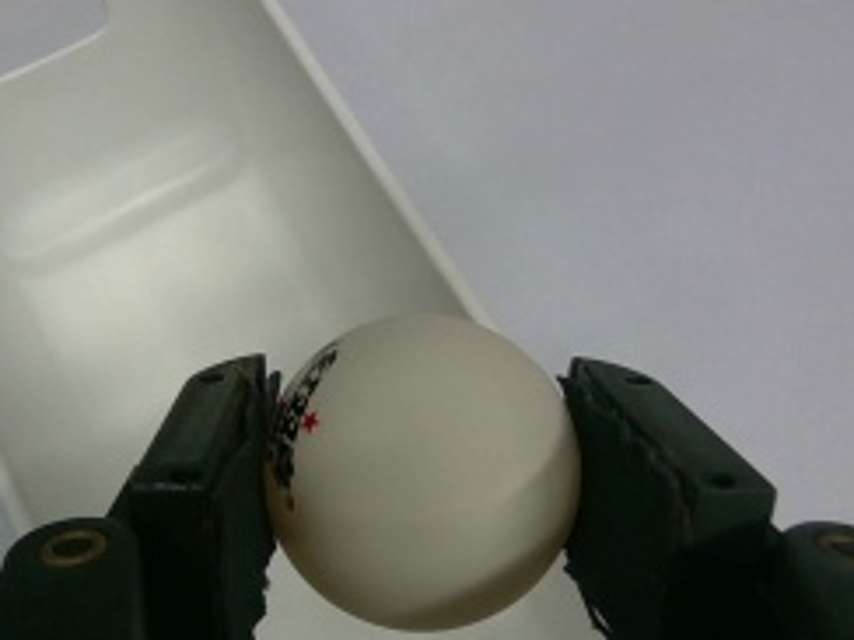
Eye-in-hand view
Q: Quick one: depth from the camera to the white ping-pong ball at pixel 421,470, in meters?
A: roughly 0.086 meters
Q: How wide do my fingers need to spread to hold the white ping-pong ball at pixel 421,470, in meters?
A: roughly 0.038 meters
